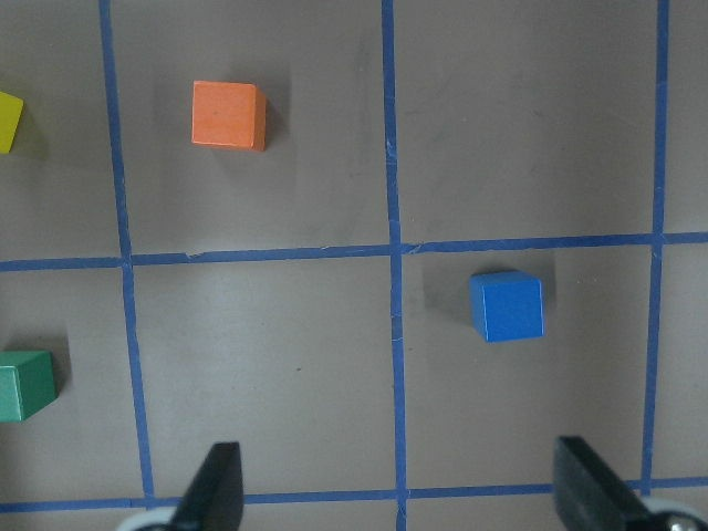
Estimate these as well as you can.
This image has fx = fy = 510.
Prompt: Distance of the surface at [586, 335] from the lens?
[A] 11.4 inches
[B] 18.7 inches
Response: B

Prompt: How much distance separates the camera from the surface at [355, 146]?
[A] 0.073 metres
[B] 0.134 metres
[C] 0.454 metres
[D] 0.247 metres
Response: C

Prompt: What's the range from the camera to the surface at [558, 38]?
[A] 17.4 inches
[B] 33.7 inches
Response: A

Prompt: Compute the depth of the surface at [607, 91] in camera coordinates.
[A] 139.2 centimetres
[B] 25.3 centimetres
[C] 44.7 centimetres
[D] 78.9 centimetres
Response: C

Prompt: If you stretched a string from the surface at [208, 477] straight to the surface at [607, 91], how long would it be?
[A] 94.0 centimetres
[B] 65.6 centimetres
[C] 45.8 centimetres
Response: C

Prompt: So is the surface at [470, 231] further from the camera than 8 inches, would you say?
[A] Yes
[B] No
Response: A

